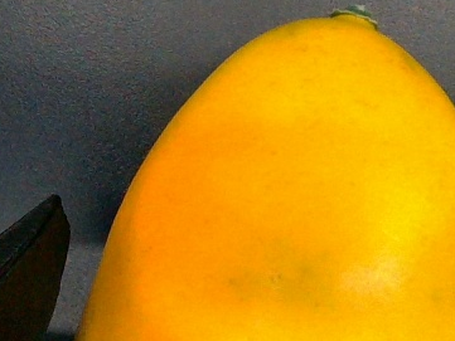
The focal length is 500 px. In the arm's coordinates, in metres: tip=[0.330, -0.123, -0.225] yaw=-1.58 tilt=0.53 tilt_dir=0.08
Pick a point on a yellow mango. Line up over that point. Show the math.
Yellow mango: pixel (296, 244)
Spot straight below the gripper: (263, 209)
Gap right in the image ≈ 0.003 m
Gap up in the image ≈ 0.004 m
Image right, in the arm's axes = (cos(yaw), sin(yaw)) = (cos(-1.58), sin(-1.58)) = (-0.009, -1.000)
Image up, in the arm's axes = (-sin(yaw), cos(yaw)) = (1.000, -0.009)
Move = gap right · image right + gap up · image up = 0.003 · (-0.009, -1.000) + 0.004 · (1.000, -0.009) = (0.004, -0.003) m
New position = tip + move = (0.330, -0.123) + (0.004, -0.003) = (0.334, -0.126) m
Length of the move = √(0.004² + (-0.003)²) = 0.005 m
Lined up before the move (within 0.02 m)? 0.005 < 0.02, so yes
